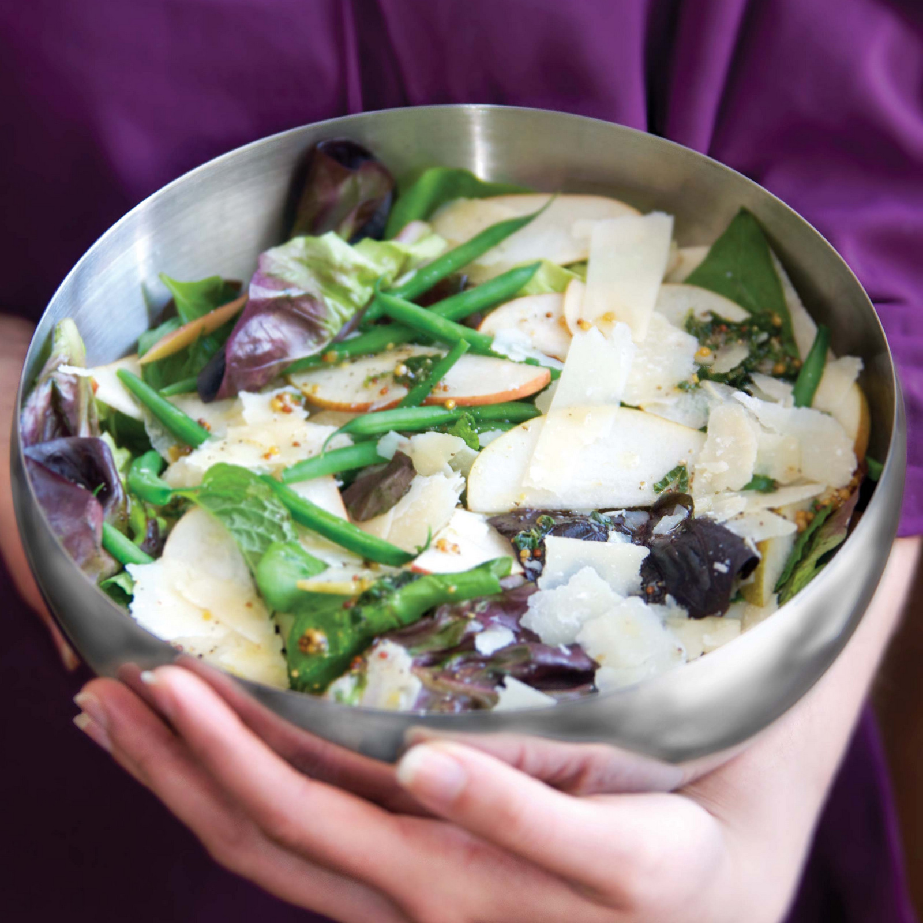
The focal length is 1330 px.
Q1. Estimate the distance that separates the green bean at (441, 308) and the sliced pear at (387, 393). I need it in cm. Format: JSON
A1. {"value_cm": 2.8}

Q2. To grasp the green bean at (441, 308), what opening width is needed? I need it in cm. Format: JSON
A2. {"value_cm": 0.7}

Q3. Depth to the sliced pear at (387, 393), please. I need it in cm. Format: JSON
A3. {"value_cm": 30.7}

